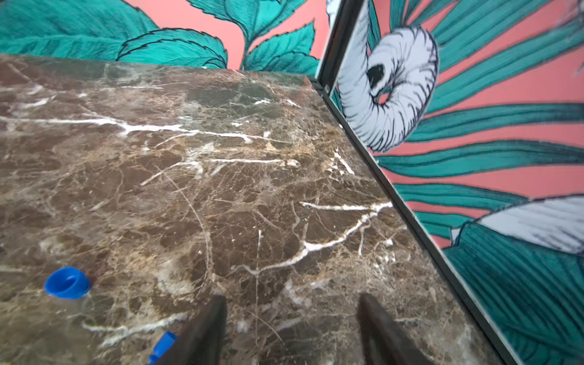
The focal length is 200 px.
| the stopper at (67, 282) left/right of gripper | Left |
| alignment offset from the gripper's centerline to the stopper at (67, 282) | Left: 0.143 m, then down: 0.021 m |
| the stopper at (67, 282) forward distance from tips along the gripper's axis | 0.028 m |
